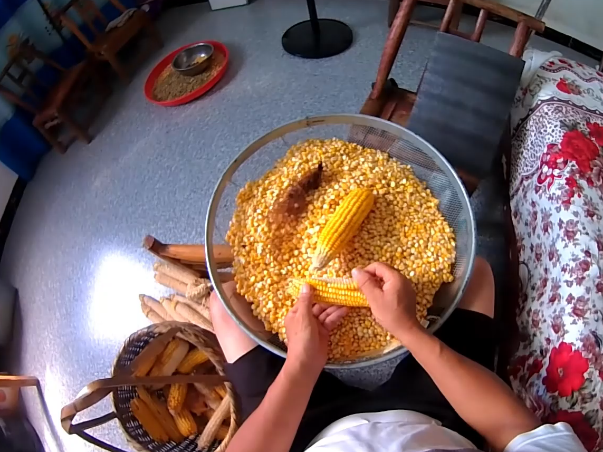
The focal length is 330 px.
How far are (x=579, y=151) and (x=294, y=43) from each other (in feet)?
4.677

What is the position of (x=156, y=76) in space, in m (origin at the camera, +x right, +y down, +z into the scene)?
(-0.829, -0.809, 1.529)

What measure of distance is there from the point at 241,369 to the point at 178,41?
77.42 inches

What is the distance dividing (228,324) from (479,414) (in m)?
0.441

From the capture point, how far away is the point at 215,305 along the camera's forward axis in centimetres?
59.8

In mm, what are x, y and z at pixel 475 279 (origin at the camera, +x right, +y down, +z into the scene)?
(321, 100, 536)

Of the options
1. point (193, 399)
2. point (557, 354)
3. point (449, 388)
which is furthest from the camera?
point (193, 399)

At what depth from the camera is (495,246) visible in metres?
0.950

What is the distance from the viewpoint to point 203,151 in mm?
1292

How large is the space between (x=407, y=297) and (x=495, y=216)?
775mm

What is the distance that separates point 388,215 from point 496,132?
389mm

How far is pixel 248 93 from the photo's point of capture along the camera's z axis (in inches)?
55.21

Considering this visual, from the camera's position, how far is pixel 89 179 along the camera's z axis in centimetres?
137.2

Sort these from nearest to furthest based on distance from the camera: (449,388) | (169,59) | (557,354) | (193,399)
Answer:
(449,388) → (557,354) → (193,399) → (169,59)

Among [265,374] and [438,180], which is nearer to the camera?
[265,374]

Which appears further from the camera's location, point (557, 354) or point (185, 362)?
point (185, 362)

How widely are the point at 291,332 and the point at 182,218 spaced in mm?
857

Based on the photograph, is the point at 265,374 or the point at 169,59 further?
the point at 169,59

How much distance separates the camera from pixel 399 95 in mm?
866

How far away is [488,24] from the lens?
148.1 cm

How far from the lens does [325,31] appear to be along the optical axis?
1500 millimetres

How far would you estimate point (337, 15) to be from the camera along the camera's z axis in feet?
5.243

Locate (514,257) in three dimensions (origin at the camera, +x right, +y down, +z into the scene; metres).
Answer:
(0.575, 0.083, 0.744)
